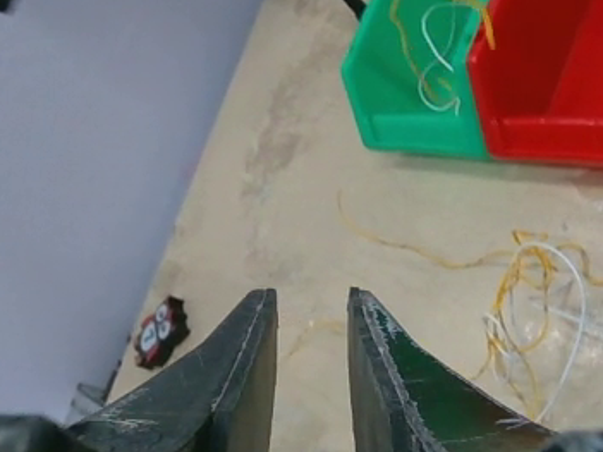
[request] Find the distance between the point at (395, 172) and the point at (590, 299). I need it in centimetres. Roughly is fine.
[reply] 20 cm.
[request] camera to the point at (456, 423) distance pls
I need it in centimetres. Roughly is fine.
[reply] 7 cm.
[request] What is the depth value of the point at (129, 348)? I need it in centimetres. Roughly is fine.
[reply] 75 cm.
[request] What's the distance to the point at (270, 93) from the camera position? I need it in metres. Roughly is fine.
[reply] 0.73 m.
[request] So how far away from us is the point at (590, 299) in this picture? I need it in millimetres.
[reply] 371 mm.
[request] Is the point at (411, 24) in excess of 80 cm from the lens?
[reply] No.
